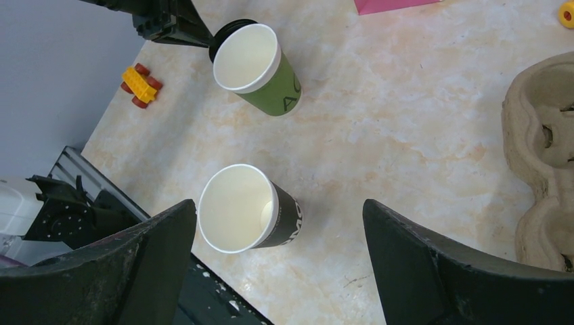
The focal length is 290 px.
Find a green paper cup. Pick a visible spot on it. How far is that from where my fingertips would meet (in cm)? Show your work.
Where the fingertips would meet: pixel (279, 205), depth ≈ 14.9 cm
Green paper cup: pixel (271, 91), depth ≈ 35.3 cm
Forward = object depth - fingertip depth = 35.3 - 14.9 = 20.4 cm
Right of the fingertips ≈ -1.5 cm
Down from the fingertips ≈ -10.9 cm
Total distance = sqrt(forward^2 + right^2 + down^2) = sqrt(20.4^2 + (-1.5)^2 + (-10.9)^2) = 23.2 cm
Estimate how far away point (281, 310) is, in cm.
34.8
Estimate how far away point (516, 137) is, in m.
0.23
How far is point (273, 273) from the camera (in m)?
0.37
